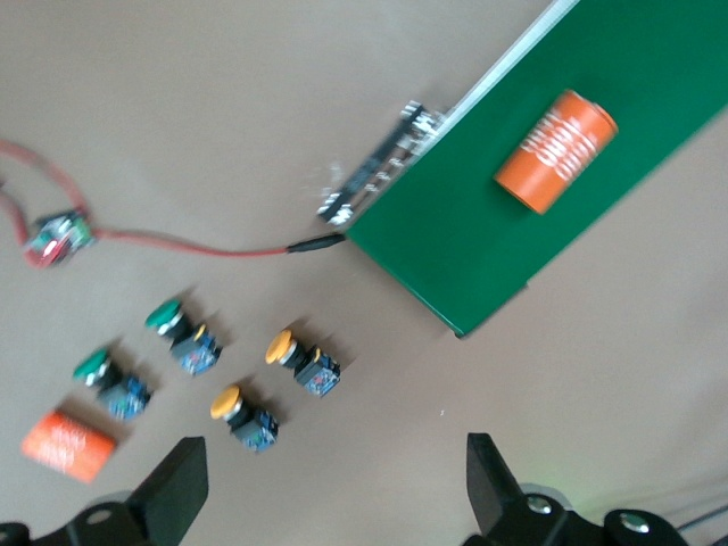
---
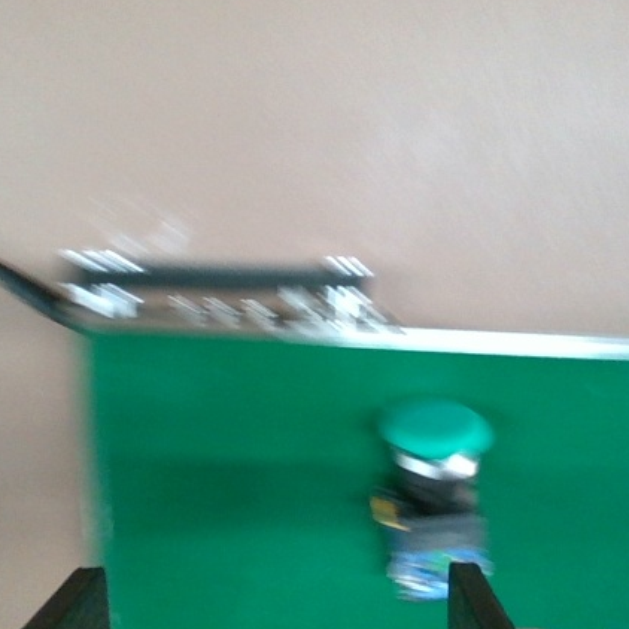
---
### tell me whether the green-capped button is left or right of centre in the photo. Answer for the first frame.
left

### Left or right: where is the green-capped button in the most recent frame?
right

